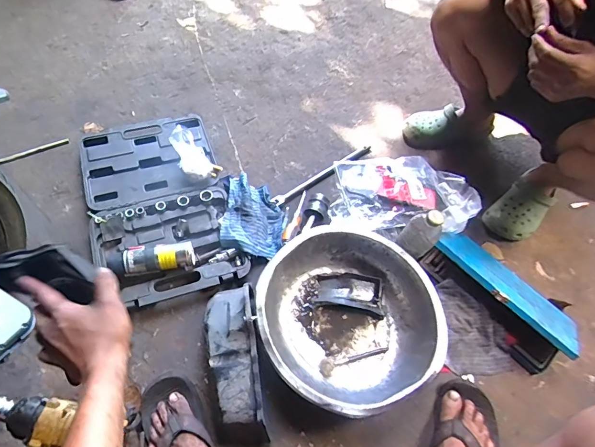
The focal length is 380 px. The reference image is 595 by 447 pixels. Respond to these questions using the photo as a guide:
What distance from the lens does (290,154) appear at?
1077 mm

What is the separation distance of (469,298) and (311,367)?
384 millimetres

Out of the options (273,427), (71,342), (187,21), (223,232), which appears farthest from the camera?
(187,21)

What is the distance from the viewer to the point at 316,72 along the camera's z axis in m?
1.290

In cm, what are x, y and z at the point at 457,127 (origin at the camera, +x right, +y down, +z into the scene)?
(44.8, -27.7, 113.4)

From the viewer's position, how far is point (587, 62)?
57.5 centimetres

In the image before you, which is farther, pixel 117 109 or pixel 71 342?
pixel 117 109

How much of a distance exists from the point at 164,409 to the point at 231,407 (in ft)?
0.449

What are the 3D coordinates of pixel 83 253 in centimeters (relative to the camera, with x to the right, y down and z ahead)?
(-49.7, 7.1, 81.7)

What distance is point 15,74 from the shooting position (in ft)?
3.503

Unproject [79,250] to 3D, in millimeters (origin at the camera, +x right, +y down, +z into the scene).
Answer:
(-517, 64, 831)

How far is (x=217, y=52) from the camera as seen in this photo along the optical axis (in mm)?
1262

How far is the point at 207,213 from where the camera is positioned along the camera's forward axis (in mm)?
894

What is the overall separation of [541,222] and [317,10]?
1106 mm

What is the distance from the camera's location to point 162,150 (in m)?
0.959

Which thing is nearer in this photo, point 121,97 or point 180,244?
point 180,244

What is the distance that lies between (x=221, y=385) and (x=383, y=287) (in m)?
0.419

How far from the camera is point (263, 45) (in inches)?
52.41

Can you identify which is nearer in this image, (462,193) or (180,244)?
(180,244)

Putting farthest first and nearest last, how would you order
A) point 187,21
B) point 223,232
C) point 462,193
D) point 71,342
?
point 187,21 → point 462,193 → point 223,232 → point 71,342

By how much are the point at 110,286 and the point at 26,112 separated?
2.981 ft

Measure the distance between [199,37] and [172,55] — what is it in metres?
0.139

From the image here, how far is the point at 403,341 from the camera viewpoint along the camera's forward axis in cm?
83.0
